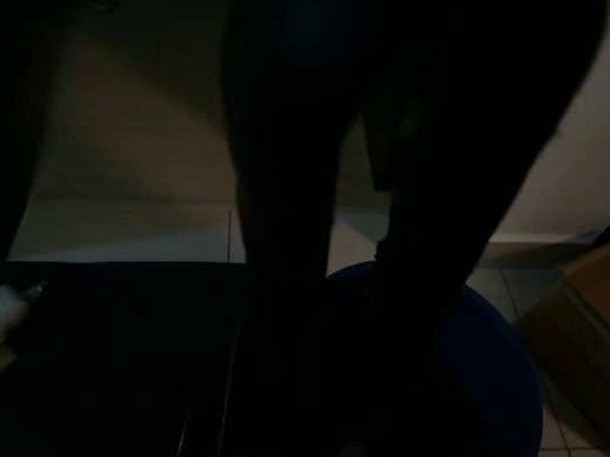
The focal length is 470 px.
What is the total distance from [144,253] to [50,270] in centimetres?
16.4

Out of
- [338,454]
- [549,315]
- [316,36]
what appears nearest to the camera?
[316,36]

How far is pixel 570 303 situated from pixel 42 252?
35.80 inches

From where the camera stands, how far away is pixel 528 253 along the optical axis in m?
0.913

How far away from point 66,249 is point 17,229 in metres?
0.111

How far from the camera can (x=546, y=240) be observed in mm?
895

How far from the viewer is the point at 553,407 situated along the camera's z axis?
2.717 ft

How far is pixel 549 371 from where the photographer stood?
0.847 metres

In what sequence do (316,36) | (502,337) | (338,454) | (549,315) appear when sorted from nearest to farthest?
(316,36)
(338,454)
(502,337)
(549,315)

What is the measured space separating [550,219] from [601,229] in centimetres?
12.4

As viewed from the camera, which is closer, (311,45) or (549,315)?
(311,45)

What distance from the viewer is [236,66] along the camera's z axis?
46mm

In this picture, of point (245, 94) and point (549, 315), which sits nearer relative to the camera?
point (245, 94)

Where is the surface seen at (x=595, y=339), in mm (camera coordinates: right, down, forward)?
(453, 174, 752)

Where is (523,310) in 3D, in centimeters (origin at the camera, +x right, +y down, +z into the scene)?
(40.5, 15.4, 88.9)

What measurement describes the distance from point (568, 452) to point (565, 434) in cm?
2.9

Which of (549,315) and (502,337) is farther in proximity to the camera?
(549,315)

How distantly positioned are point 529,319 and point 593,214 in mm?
221

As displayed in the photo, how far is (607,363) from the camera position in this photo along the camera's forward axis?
0.748m

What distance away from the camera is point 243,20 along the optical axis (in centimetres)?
4.5

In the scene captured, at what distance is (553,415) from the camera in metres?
0.820

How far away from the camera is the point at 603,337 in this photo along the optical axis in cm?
73.7

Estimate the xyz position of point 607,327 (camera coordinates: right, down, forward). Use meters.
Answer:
(0.456, 0.151, 0.730)
